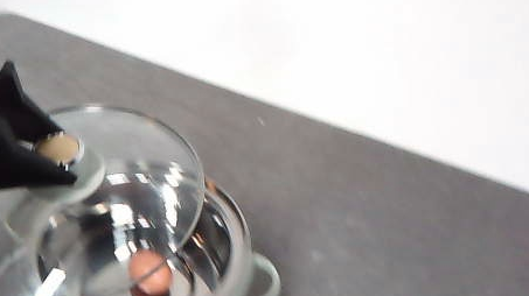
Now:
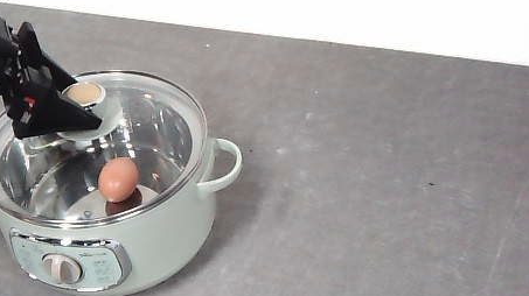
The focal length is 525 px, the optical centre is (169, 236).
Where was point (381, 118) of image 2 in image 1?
[422, 239]
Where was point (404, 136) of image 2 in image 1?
[443, 265]
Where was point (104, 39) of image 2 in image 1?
[159, 92]
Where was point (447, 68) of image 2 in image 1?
[498, 195]
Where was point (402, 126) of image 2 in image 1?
[442, 252]
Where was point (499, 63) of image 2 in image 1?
out of view
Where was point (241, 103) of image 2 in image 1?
[284, 192]
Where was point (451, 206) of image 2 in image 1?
out of view
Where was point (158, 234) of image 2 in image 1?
out of view
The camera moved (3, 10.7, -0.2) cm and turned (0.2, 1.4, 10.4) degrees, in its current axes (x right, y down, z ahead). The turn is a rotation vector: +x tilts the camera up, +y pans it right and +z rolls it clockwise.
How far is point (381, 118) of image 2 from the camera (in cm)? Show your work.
Match in image 1: (422, 239)
Lens distortion: small
With the camera's turn undone = (422, 239) rotated by (-0.2, -1.4, -10.4) degrees = (403, 197)
Parallax in y = 197 - 118 = 79 px
Pixels from centre = 197 - 236 = -39 px
Depth = (focal length * move down - pixels from centre * move ahead) / parallax = (525 * 10.7 - (-39) * (-0.2)) / 79 = (5617.5 - 7.8) / 79 = 5609.7 / 79 = 71.0 cm
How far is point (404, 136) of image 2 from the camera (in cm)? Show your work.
Match in image 1: (443, 265)
Lens distortion: small
With the camera's turn undone = (443, 265) rotated by (-0.2, -1.4, -10.4) degrees = (428, 218)
Parallax in y = 218 - 136 = 82 px
Pixels from centre = 218 - 236 = -18 px
Depth = (focal length * move down - pixels from centre * move ahead) / parallax = (525 * 10.7 - (-18) * (-0.2)) / 82 = (5617.5 - 3.6) / 82 = 5613.9 / 82 = 68.5 cm
